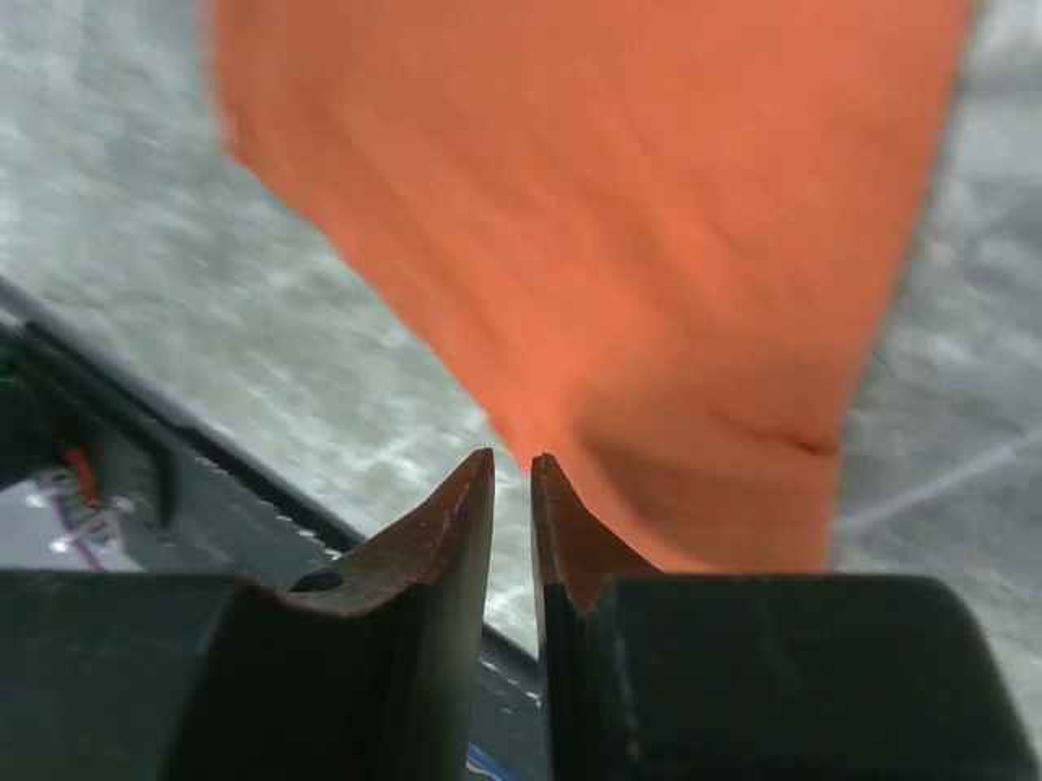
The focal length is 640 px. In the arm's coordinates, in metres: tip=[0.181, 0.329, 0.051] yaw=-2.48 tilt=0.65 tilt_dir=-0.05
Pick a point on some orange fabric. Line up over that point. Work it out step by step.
Orange fabric: at (639, 210)
Spot straight below the gripper: (578, 405)
Offset right in the image ≈ 0.013 m
Offset up in the image ≈ 0.054 m
Image right, in the arm's axes = (cos(yaw), sin(yaw)) = (cos(-2.48), sin(-2.48)) = (-0.789, -0.614)
Image up, in the arm's axes = (-sin(yaw), cos(yaw)) = (0.614, -0.789)
Move = offset right × image right + offset up × image up = 0.013 × (-0.789, -0.614) + 0.054 × (0.614, -0.789) = (0.023, -0.051) m
Goal = tip + move = (0.181, 0.329) + (0.023, -0.051) = (0.204, 0.278) m
Distance to move = √(0.023² + (-0.051)²) = 0.056 m
Lined up to begin with (within 0.02 m)? 0.056 ≥ 0.02, so no
